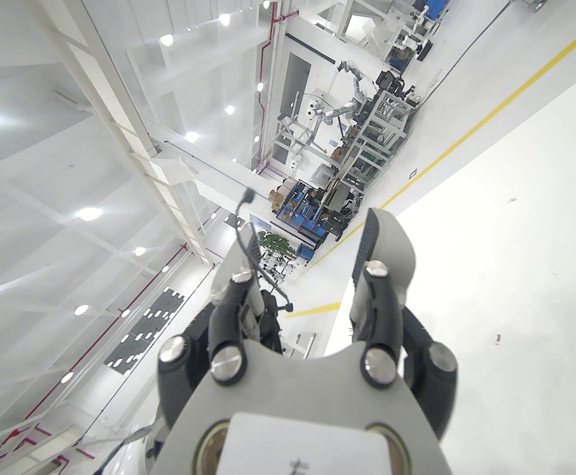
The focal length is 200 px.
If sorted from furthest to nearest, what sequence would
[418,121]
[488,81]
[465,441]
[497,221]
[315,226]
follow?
[315,226] > [418,121] > [488,81] > [497,221] > [465,441]

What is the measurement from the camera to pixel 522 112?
4.650 ft

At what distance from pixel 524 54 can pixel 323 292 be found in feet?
11.312

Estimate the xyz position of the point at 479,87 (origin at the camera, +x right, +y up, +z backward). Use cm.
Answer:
(189.6, 146.9, -218.5)

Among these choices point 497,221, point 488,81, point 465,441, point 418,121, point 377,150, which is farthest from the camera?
point 377,150

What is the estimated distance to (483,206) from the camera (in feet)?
1.131

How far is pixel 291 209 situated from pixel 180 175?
378.2cm

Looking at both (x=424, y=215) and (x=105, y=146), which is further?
(x=105, y=146)

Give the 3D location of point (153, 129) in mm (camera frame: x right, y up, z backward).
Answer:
(-4683, 2861, -6193)

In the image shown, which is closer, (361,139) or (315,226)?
(361,139)

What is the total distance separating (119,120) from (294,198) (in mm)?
4977

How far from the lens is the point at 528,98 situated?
56.36 inches

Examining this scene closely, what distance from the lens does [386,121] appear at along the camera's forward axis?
3873 mm

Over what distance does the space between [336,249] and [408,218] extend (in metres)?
3.516

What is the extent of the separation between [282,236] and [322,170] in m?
2.683

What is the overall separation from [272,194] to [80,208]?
243.99 inches

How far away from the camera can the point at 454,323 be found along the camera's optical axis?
284mm

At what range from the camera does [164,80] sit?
6.131 meters

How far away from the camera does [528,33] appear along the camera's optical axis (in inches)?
71.21

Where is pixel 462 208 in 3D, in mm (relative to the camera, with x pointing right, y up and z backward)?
(304, 27, -387)

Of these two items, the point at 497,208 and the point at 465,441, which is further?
the point at 497,208

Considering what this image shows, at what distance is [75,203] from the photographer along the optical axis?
20.317 feet

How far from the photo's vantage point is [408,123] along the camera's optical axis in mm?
4046
